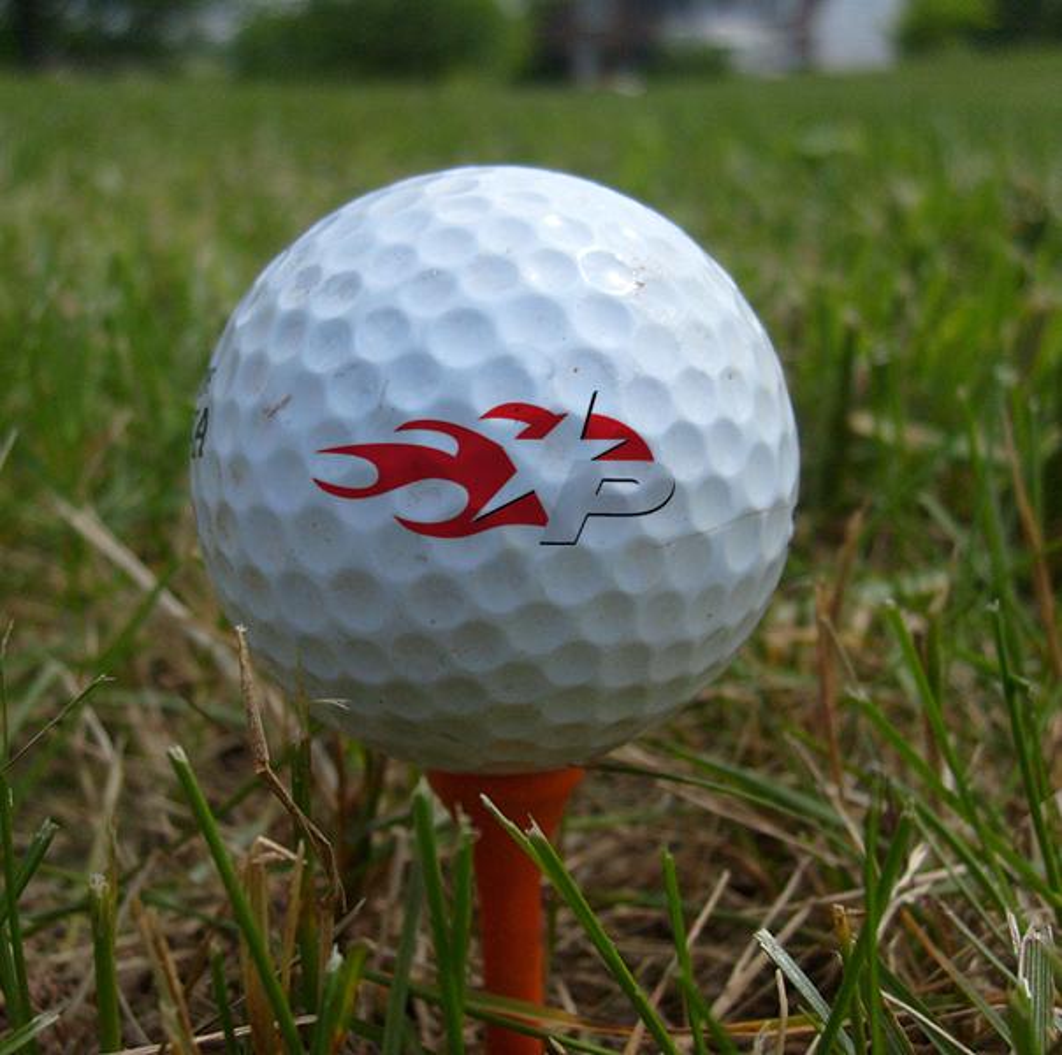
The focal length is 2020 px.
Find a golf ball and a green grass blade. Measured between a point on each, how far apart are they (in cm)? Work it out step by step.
Golf ball: at (493, 468), depth: about 13.9 cm
Green grass blade: at (438, 922), depth: about 12.6 cm
Difference in the image plane: about 2.9 cm
Depth difference = 13.9 - 12.6 = 1.3 cm
Distance = sqrt(difference in the image plane^2 + depth difference^2) = sqrt(2.9^2 + 1.3^2) = 3.2 cm
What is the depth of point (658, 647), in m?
0.147
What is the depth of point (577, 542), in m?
0.140
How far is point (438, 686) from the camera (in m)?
0.143
